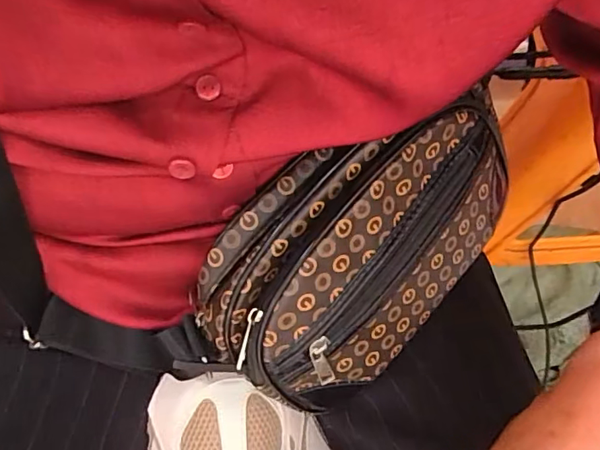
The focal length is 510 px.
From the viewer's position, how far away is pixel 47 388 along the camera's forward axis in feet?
1.099

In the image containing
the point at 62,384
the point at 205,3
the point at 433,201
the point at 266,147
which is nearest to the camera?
the point at 205,3

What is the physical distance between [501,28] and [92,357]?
306 millimetres

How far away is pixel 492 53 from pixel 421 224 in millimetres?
110

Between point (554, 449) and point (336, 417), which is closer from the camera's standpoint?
point (554, 449)

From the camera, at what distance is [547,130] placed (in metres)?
0.475

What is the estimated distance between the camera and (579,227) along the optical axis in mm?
864

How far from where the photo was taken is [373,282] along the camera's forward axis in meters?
0.287

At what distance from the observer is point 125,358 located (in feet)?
1.115

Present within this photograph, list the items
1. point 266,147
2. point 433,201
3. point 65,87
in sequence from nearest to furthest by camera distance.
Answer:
1. point 65,87
2. point 266,147
3. point 433,201

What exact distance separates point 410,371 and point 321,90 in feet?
0.677

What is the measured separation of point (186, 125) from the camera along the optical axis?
0.232 m

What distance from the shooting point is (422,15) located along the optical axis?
0.206 m

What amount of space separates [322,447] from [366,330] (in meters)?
0.136

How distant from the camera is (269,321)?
26.3 cm

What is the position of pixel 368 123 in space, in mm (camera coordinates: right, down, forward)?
(33, -49, 241)

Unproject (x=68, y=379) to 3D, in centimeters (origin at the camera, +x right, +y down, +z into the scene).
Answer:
(-15.7, 10.5, 34.2)

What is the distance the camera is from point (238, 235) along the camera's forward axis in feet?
0.921

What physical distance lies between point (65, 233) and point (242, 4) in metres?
0.188

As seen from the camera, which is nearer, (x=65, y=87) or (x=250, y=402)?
(x=65, y=87)

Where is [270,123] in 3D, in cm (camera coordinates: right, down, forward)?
(-1.4, -4.8, 23.8)

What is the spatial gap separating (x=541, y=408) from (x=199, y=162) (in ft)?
0.706

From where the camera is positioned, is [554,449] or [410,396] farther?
[410,396]
